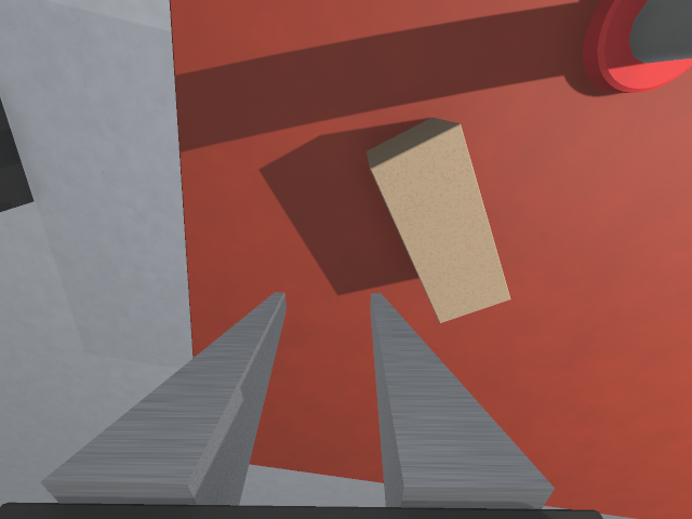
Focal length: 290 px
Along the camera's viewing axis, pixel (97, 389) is 1.579 m out.
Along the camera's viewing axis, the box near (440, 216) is 0.230 m out.
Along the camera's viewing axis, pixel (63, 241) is 1.139 m out.
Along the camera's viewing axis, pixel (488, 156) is 0.287 m out.
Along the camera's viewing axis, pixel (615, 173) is 0.291 m out.
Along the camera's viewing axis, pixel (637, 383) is 0.437 m out.
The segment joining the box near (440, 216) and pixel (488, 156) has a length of 0.111 m.
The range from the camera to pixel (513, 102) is 0.264 m.
